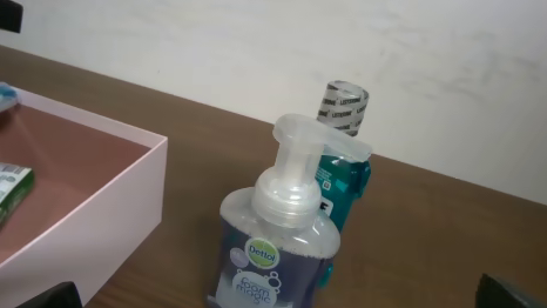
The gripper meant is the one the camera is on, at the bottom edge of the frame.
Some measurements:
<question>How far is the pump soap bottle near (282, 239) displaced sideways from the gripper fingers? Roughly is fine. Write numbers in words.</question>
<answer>one centimetre to the right</answer>
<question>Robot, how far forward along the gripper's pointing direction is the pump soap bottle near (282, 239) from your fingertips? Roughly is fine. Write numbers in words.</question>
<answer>twelve centimetres</answer>
